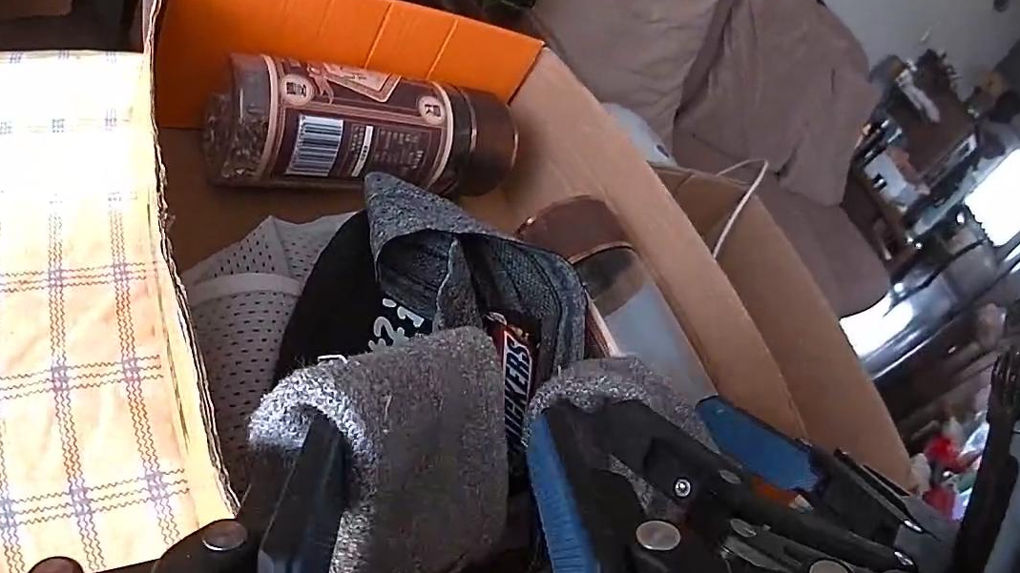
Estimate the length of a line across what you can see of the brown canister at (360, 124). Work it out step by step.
True span ~ 5.5 cm
Edge pixels: (357, 182), (363, 69)
Span in the image = sqrt((363 - 357)**2 + (182 - 69)**2) = 113 px
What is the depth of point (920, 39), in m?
1.919
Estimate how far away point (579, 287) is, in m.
0.264
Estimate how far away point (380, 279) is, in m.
0.238
